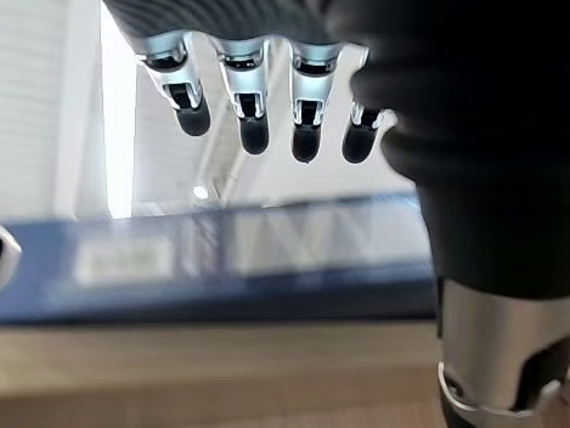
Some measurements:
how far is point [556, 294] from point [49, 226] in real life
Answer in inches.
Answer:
5.6 inches.
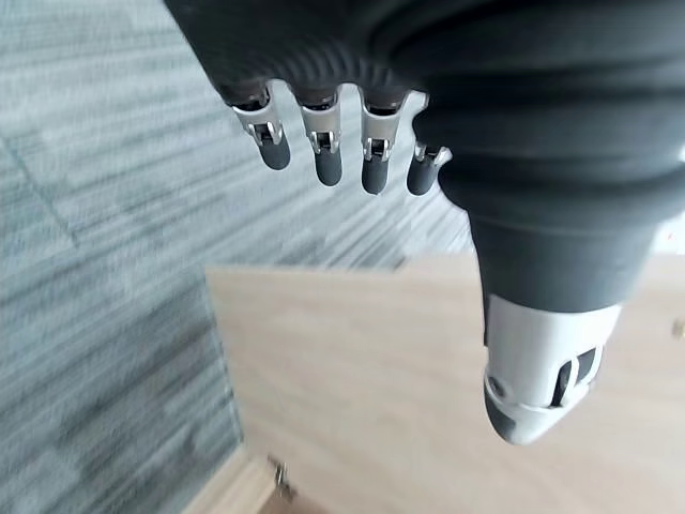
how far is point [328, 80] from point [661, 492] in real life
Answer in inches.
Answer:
15.2 inches.
